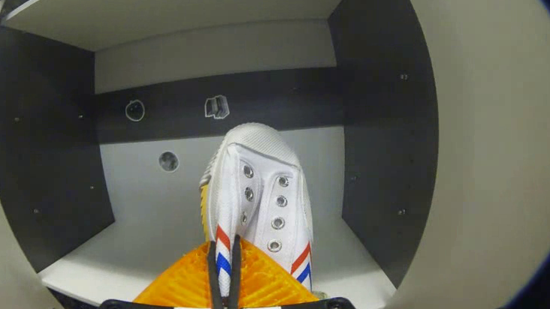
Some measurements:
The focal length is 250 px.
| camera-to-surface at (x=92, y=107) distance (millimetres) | 366 |
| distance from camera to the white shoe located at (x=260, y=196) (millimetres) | 169 |
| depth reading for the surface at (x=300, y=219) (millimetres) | 169 |
